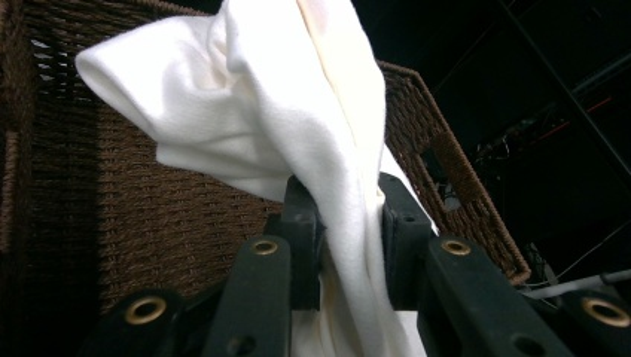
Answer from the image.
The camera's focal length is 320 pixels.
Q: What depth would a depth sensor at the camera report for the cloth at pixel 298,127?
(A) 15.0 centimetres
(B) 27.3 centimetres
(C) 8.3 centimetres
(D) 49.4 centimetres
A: (C)
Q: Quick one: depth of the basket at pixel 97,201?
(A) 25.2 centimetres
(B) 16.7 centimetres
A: (A)
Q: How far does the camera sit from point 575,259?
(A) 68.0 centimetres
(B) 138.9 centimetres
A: (B)
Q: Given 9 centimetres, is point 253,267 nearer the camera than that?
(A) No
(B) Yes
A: (B)
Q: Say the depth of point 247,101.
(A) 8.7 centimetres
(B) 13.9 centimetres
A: (A)
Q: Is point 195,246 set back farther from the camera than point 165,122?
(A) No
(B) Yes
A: (B)
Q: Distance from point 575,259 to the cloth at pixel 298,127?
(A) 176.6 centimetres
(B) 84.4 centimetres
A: (A)
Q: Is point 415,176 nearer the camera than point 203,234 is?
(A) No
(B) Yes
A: (A)
